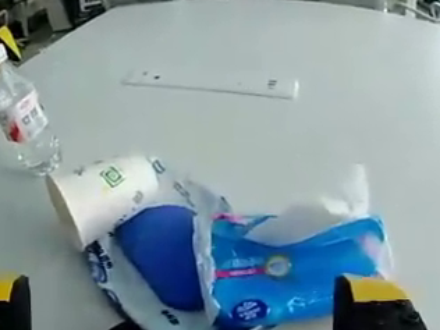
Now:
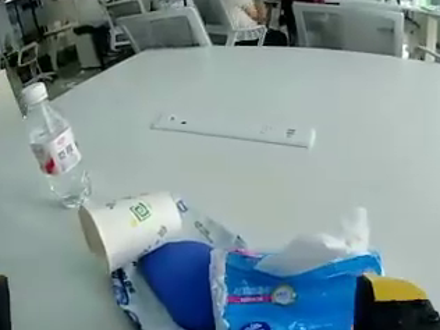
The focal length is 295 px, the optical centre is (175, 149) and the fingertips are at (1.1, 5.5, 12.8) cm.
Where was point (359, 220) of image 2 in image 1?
[357, 179]
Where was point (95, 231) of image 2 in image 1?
[63, 203]
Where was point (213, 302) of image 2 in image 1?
[200, 279]
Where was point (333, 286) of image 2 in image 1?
[332, 254]
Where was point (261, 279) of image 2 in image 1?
[252, 249]
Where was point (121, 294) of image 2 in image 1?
[99, 271]
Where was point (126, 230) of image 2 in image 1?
[97, 199]
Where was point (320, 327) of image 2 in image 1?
[321, 301]
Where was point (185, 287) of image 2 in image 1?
[168, 260]
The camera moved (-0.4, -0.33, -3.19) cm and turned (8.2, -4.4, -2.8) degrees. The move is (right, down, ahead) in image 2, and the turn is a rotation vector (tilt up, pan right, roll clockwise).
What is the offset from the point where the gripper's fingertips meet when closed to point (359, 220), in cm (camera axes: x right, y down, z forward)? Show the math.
In image 1: (357, 179)
Lens distortion: too large to triangulate
Depth by eye ≈ 19.9 cm
Right of the camera ≈ 14.9 cm
Down from the camera ≈ 5.8 cm
Offset = (right, down, depth) - fingertips = (14.9, 5.8, 19.9) - (1.1, 5.5, 12.8) = (13.8, 0.3, 7.1) cm
Would closing now pinch that exact spot? no
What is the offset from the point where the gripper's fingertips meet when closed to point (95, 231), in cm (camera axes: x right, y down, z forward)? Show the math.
In image 1: (63, 203)
Lens distortion: too large to triangulate
Depth by eye ≈ 24.8 cm
Right of the camera ≈ -7.1 cm
Down from the camera ≈ 7.4 cm
Offset = (right, down, depth) - fingertips = (-7.1, 7.4, 24.8) - (1.1, 5.5, 12.8) = (-8.2, 1.9, 12.0) cm
Would closing now pinch that exact spot? no
